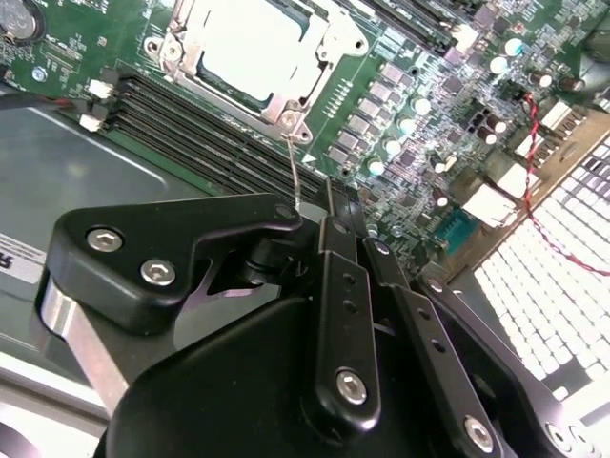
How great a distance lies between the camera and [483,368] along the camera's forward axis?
3.83 inches

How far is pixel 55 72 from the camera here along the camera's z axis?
0.691 ft

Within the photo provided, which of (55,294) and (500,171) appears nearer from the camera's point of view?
(55,294)

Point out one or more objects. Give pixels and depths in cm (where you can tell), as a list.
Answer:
- cpu cover (322, 70): 19.7 cm
- green board (75, 58): 20.6 cm
- thin wire locking lever (294, 173)

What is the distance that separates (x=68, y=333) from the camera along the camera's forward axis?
73mm

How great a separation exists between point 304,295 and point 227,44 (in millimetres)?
150

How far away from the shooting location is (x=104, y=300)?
6.8 cm

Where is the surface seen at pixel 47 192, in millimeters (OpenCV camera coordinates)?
(-119, -16, 173)

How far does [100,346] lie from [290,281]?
0.057 m

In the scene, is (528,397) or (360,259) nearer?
(528,397)

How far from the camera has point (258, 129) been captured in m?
0.216

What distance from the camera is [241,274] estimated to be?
0.111 m

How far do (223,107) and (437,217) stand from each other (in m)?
0.144

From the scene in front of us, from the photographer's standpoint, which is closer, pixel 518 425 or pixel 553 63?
pixel 518 425

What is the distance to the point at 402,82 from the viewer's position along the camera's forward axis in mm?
199

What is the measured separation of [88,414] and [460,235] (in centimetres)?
20.6

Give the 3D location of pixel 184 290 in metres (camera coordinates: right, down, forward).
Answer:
(-0.023, 0.012, 0.073)

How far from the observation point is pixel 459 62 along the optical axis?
19.3cm
